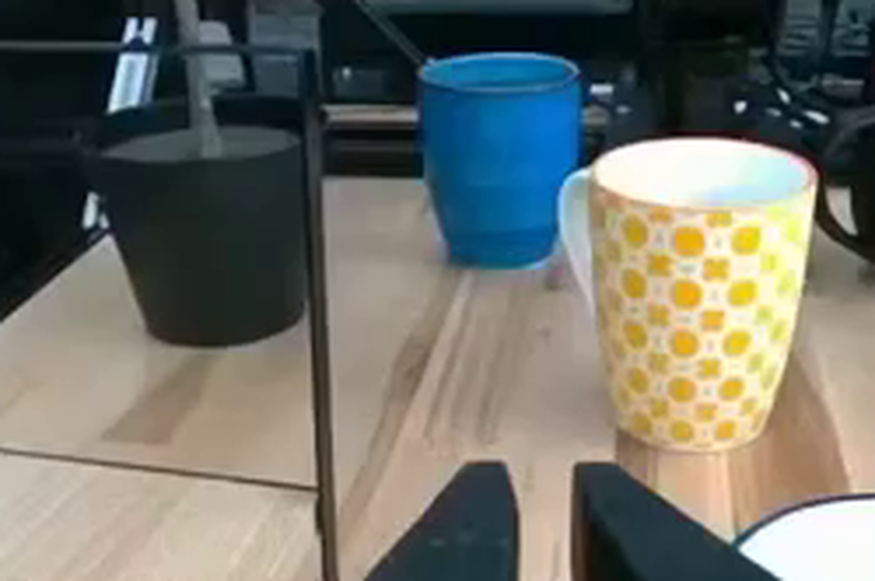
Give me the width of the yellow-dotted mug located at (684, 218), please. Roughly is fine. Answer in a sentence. It measures about 8cm.
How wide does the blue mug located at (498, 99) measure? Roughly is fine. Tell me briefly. Roughly 8cm.
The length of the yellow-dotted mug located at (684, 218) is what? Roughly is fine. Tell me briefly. Best guess, 12cm.
